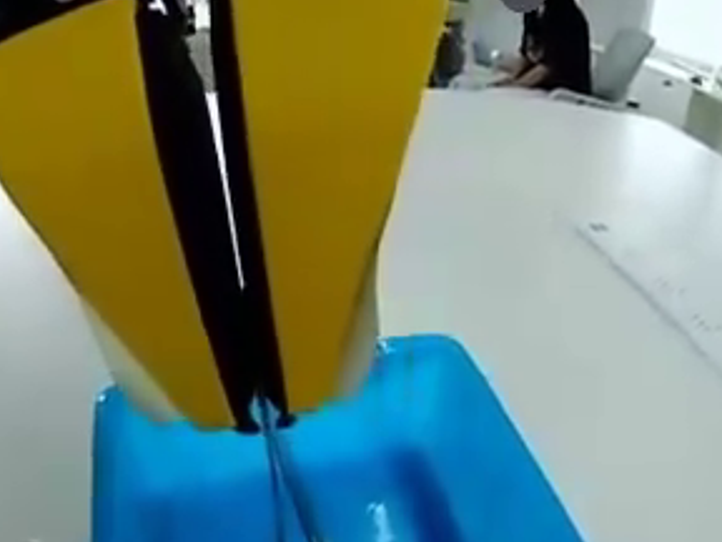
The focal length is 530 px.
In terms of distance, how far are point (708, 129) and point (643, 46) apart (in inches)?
37.59

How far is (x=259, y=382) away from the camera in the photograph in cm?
5.9

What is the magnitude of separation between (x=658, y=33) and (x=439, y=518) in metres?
4.953

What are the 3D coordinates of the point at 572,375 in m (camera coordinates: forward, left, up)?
(0.251, -0.108, -0.049)

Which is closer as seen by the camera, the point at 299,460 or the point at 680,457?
the point at 299,460

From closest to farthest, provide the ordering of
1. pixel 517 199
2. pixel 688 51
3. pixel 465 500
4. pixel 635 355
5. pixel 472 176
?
1. pixel 465 500
2. pixel 635 355
3. pixel 517 199
4. pixel 472 176
5. pixel 688 51

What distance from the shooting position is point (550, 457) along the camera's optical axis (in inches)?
8.03

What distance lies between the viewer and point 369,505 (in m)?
0.176

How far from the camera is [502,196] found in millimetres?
443

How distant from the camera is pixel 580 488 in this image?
7.50 inches

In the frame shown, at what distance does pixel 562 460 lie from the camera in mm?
203

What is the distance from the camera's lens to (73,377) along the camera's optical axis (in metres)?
0.225

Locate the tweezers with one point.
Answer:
(307,530)

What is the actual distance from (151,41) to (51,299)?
11.35 inches

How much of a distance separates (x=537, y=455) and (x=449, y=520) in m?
0.058

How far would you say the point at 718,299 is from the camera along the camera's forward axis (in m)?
0.340

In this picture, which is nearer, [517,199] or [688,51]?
[517,199]

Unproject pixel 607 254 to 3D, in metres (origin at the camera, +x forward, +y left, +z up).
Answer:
(0.372, -0.185, 0.020)
